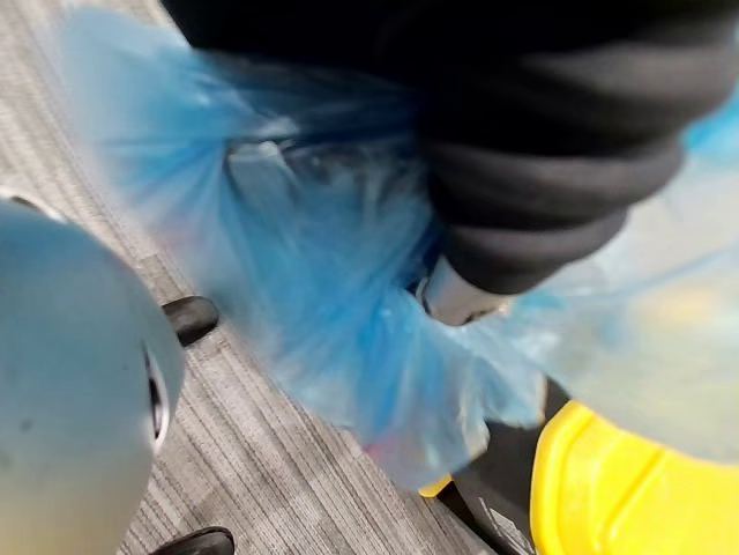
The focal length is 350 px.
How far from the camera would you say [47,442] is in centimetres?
9.9

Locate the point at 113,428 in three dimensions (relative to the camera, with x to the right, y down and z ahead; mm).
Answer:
(-96, 51, 125)

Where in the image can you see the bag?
[346, 313]

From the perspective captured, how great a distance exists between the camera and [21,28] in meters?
0.491

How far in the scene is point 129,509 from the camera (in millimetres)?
139

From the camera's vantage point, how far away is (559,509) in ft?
0.840

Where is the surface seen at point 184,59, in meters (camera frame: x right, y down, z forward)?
(-0.048, -0.055, 0.085)

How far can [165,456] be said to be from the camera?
1.768 feet

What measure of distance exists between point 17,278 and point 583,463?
0.326 meters

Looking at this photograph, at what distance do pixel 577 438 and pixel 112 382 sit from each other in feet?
0.983

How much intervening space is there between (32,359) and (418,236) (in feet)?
0.390

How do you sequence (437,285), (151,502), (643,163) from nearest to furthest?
(643,163) → (437,285) → (151,502)

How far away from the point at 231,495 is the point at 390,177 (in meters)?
0.655

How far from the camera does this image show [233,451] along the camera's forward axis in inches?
22.71

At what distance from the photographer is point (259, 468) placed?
59.0 centimetres

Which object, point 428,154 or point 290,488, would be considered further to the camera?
point 290,488

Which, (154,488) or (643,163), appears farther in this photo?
(154,488)

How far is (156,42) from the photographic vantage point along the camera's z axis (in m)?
0.090
